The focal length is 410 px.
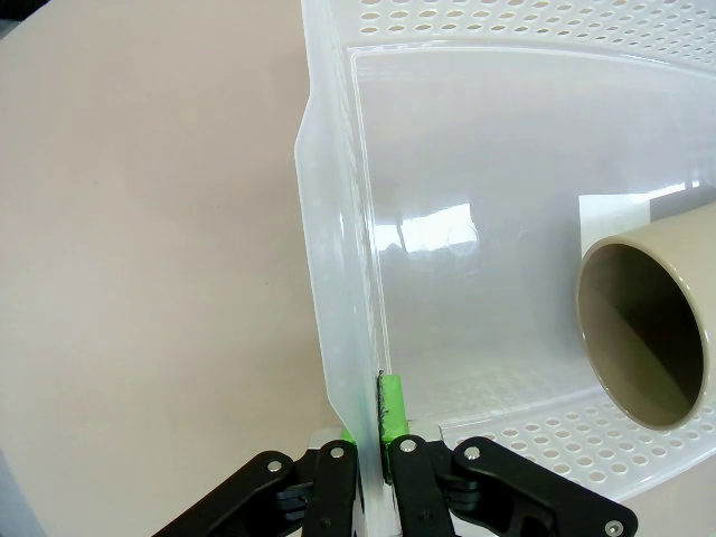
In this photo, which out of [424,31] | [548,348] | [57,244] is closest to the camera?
[424,31]

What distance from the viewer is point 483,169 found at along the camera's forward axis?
0.18 m

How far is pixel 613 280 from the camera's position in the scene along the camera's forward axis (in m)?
0.17

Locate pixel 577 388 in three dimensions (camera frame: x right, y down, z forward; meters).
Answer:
(0.123, 0.064, 0.198)

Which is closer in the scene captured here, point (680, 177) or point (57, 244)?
point (680, 177)

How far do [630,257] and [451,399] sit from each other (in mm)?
118

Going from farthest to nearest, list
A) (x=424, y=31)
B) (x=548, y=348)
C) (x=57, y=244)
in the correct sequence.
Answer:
1. (x=57, y=244)
2. (x=548, y=348)
3. (x=424, y=31)

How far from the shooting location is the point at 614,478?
139 mm

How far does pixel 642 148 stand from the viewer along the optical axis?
0.18m

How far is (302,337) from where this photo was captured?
226 mm

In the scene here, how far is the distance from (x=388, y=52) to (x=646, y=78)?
0.15m

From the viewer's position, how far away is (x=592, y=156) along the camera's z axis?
180mm

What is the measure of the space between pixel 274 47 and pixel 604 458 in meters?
0.27

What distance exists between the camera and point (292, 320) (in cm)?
22.5

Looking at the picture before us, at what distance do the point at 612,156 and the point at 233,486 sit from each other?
222 millimetres

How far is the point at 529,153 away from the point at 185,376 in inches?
9.48

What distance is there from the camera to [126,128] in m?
0.22

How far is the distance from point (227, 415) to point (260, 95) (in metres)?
0.20

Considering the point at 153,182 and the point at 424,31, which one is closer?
the point at 424,31

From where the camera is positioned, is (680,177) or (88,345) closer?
(680,177)

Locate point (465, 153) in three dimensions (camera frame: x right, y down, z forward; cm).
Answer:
(5.1, -5.7, 18.2)

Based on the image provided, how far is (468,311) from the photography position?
196 mm

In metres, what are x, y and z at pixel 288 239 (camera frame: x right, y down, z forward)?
(-0.038, -0.019, 0.218)
